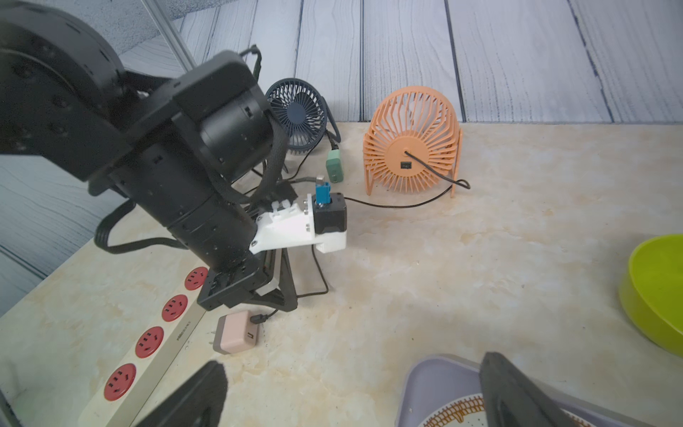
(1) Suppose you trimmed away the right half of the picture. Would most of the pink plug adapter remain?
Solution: yes
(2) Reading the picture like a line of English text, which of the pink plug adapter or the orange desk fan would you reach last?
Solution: the orange desk fan
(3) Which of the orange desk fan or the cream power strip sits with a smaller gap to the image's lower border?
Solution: the cream power strip
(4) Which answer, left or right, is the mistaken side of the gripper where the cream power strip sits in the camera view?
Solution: right
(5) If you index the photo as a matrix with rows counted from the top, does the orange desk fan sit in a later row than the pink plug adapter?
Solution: no
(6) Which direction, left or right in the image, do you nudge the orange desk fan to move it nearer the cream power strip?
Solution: left
